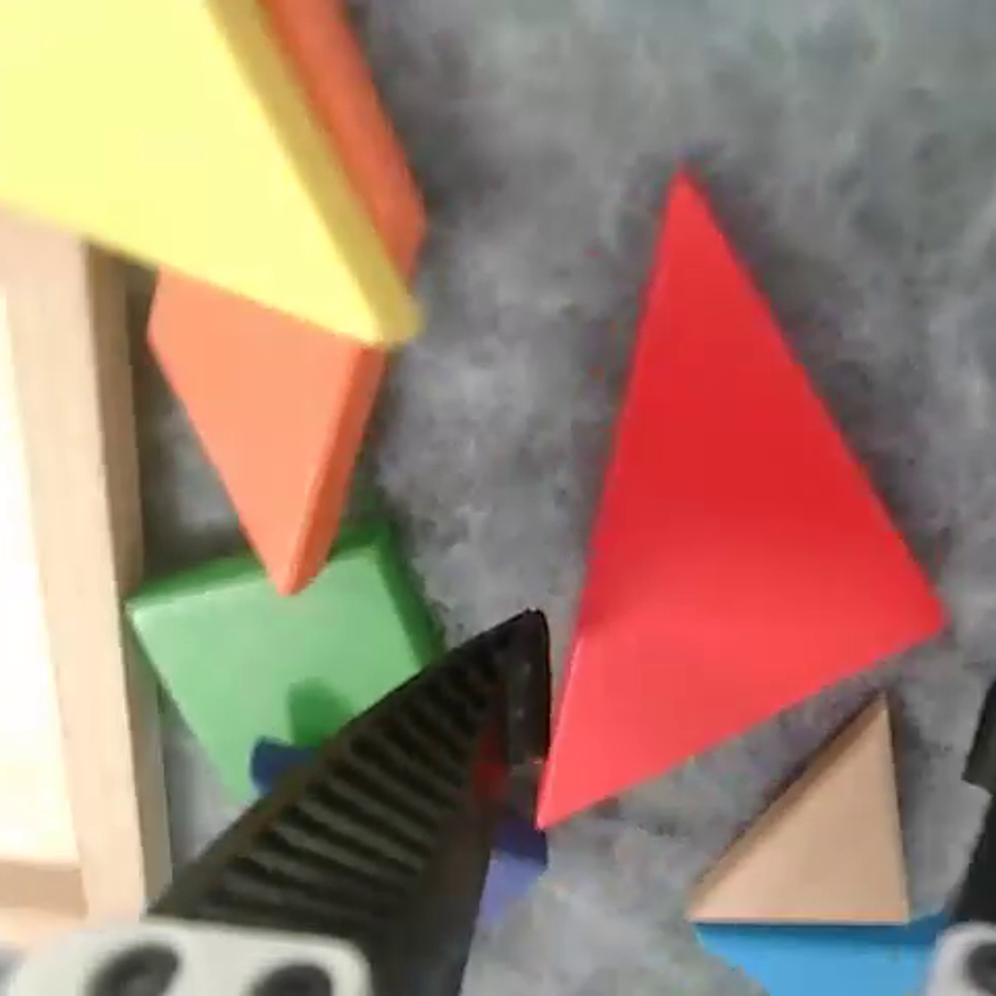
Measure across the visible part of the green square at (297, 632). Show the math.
Real size ≈ 3.8 cm
Opposite edges: (178, 705), (407, 566)
Size in the image = √((407 − 178)² + (705 − 566)²) = 268 px
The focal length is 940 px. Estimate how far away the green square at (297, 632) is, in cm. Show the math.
Distance = focal length × real size ÷ size in the image = 940 × 3.8 ÷ 268 = 13.3 cm
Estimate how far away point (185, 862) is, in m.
0.16
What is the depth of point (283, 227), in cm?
9.1
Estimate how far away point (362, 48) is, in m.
0.10
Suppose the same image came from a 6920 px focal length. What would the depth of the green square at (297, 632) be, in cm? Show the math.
Distance = focal length × real size ÷ size in the image = 6920 × 3.8 ÷ 268 = 98.1 cm
